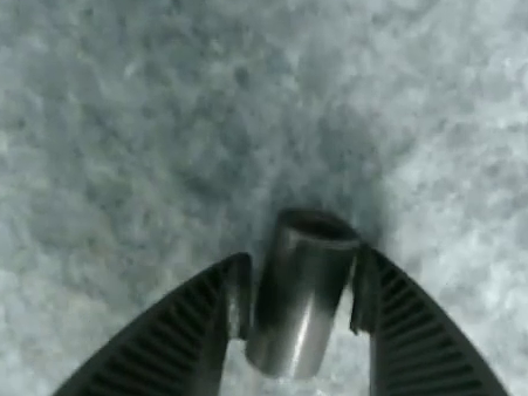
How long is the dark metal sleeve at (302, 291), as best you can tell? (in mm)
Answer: Around 37 mm long.
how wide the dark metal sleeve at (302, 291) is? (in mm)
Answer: Around 18 mm, I'd say.
